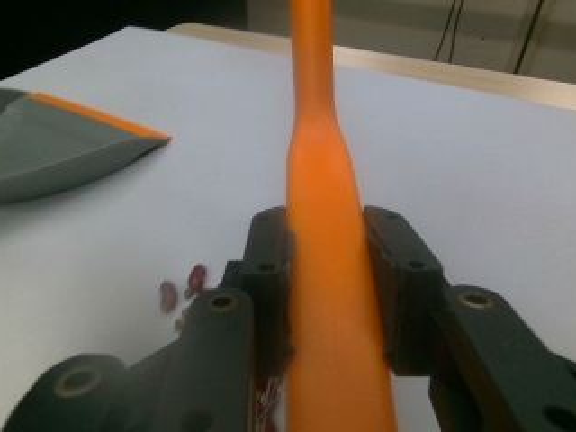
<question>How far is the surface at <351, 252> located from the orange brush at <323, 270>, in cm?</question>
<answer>0.8 cm</answer>
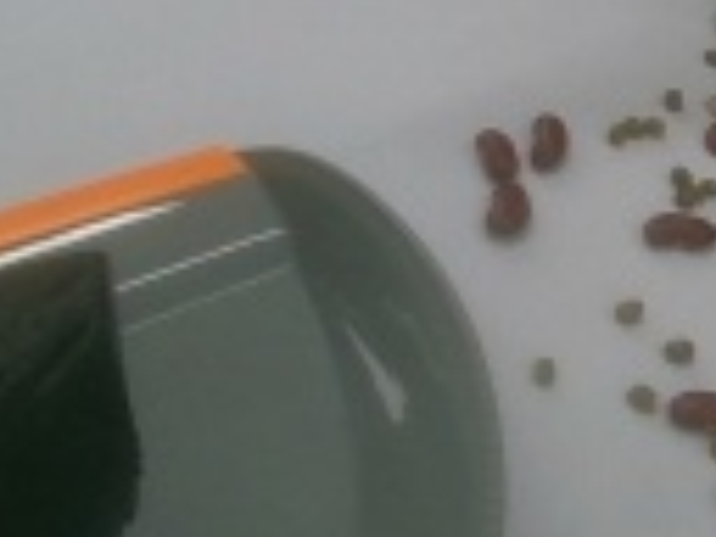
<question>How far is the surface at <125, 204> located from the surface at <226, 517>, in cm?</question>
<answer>7.4 cm</answer>
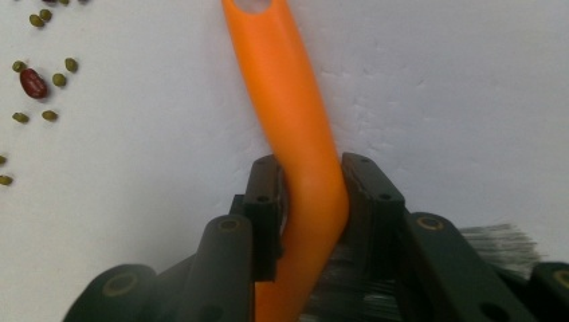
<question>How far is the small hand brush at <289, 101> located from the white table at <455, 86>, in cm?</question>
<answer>6.8 cm</answer>
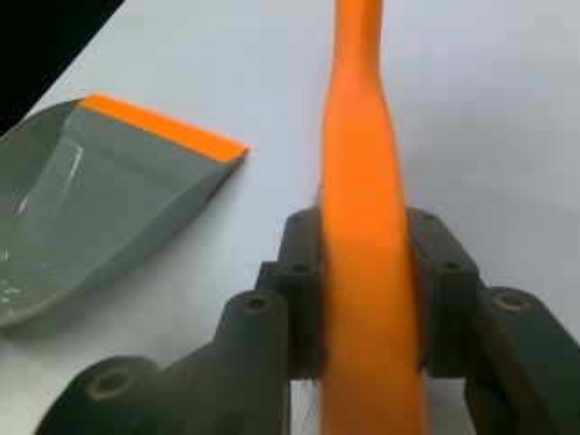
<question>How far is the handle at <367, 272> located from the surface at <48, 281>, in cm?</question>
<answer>22.2 cm</answer>
